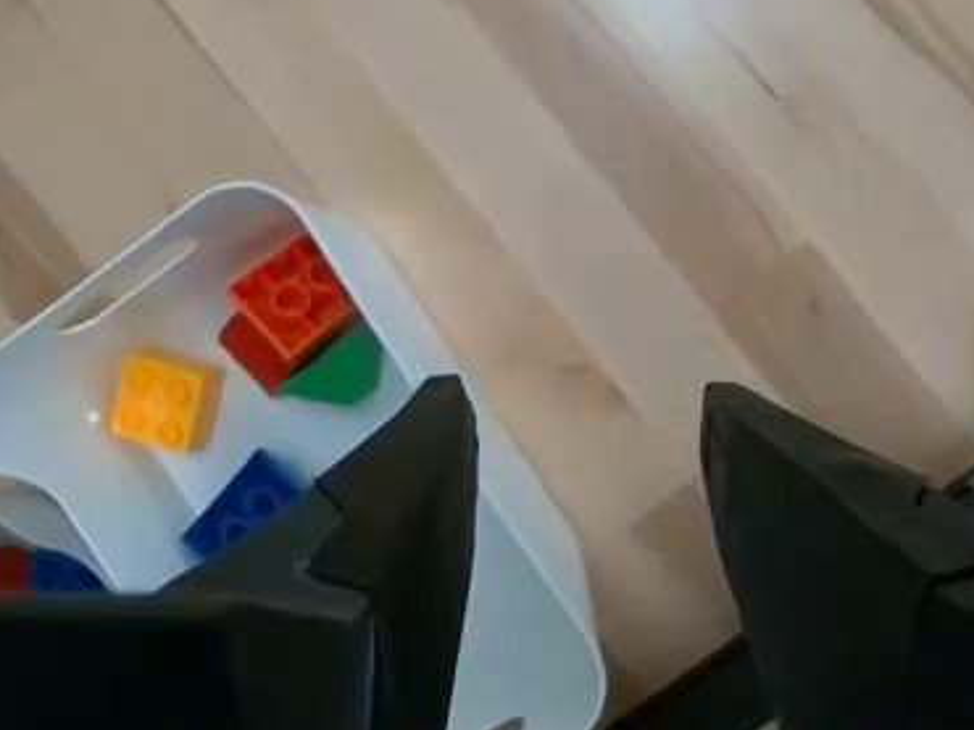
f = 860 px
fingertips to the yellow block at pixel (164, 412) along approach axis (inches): 7
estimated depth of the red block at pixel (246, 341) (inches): 12
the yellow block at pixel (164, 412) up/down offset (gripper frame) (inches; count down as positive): +4
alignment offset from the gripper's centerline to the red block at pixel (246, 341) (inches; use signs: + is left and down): (+4, +3)
